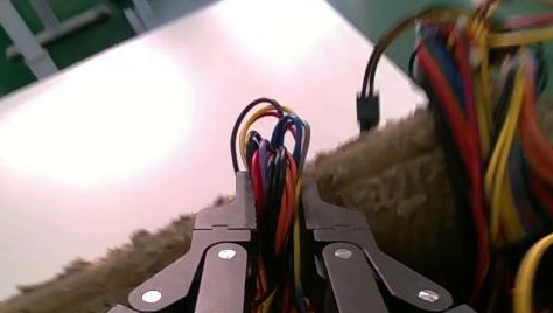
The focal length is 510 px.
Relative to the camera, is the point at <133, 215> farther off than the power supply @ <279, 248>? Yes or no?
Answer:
yes
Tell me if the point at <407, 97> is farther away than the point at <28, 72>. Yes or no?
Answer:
no
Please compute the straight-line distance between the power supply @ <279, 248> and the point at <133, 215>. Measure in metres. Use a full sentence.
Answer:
The actual distance between the power supply @ <279, 248> and the point at <133, 215> is close to 0.476 m.
